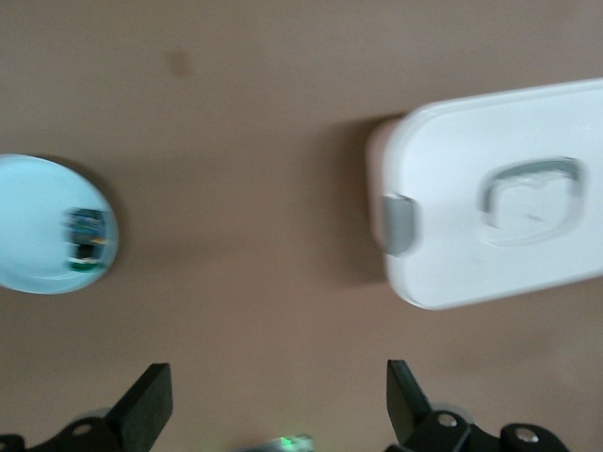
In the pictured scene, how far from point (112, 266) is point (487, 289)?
19.46 inches

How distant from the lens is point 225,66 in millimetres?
449

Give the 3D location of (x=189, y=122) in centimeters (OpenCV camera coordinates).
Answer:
(-14.6, -13.7, 46.3)

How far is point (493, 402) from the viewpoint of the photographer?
72.3 cm

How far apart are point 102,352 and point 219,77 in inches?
17.23

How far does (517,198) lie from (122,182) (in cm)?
48.0

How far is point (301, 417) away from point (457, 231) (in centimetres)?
45.7

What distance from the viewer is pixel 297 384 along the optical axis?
62.9cm

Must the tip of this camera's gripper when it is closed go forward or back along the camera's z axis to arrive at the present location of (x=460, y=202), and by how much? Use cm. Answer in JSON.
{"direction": "forward", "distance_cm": 22.5}

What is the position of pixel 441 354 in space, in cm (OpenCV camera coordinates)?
(24.8, 22.6, 65.8)

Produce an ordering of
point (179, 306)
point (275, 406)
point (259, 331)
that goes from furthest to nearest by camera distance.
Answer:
point (275, 406) → point (259, 331) → point (179, 306)

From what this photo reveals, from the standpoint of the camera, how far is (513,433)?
0.096 meters

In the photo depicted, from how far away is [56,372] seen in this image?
1.802ft

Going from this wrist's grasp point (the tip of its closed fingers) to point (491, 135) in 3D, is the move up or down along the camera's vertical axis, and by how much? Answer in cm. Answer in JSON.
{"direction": "up", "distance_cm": 15.9}

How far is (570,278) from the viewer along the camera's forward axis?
45.0 cm

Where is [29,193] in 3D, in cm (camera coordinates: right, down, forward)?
(-34.9, -4.7, 46.0)

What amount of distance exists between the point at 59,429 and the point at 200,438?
222 millimetres

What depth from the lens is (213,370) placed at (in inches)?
23.31

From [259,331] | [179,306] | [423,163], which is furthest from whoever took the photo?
[259,331]

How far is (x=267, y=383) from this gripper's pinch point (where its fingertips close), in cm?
49.8

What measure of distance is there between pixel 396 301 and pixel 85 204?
482 mm

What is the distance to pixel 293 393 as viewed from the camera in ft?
2.078

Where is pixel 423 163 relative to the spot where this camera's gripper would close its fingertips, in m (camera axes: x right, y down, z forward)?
(0.131, -0.130, 0.205)

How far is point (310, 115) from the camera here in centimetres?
48.4

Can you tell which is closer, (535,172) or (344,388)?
(535,172)

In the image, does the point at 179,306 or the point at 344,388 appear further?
the point at 344,388
